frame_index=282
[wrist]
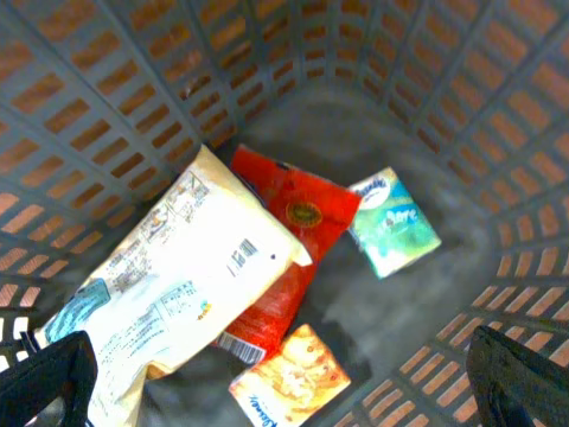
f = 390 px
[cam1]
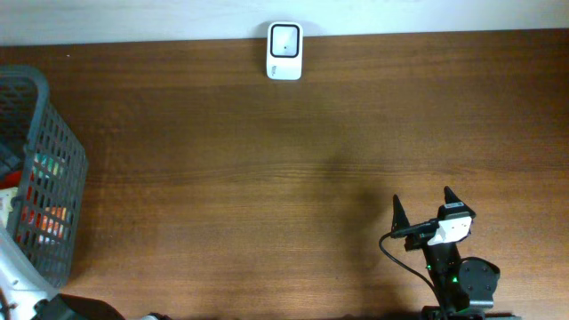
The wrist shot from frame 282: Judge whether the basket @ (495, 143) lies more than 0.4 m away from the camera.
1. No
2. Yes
1.
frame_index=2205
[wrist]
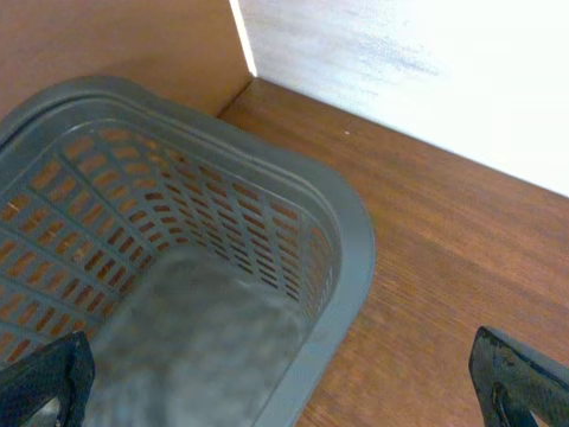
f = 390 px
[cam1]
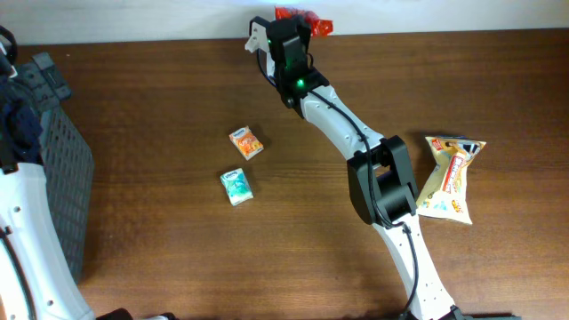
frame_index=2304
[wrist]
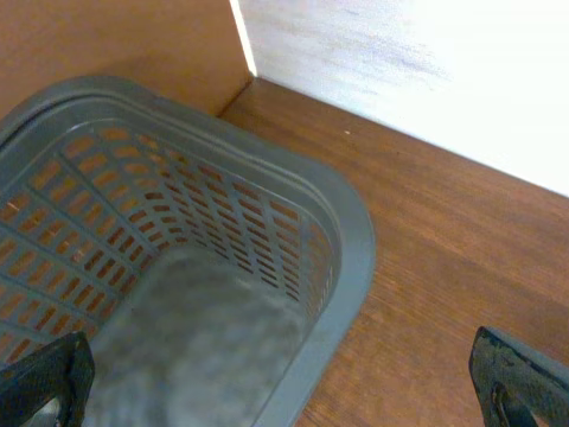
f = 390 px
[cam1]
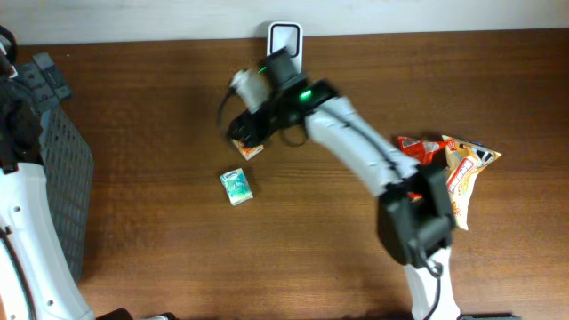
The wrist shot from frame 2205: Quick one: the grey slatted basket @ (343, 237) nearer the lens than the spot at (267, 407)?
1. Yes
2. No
2.
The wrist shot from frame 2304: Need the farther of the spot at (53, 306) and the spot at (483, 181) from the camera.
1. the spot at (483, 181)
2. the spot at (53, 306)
1.
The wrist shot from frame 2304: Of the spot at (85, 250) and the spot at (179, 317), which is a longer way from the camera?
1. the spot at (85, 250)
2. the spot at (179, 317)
2.
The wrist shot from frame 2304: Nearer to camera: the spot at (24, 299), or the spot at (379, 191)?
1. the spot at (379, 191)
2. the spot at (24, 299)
2.
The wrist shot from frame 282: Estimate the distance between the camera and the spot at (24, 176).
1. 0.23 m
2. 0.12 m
1.
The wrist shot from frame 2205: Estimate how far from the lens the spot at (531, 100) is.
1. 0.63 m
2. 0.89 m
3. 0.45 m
3.
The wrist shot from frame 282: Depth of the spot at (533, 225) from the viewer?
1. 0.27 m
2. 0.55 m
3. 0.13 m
1.
